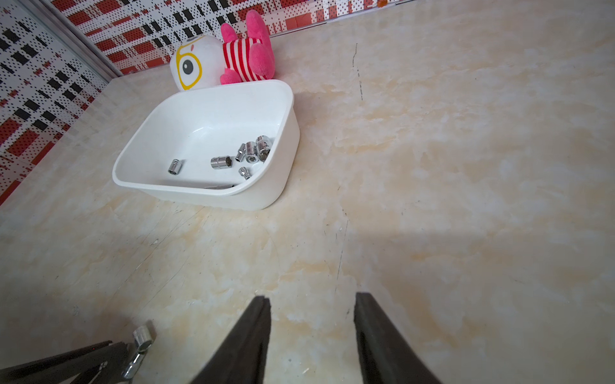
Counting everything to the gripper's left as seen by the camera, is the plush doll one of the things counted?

yes

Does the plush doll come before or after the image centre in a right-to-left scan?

after

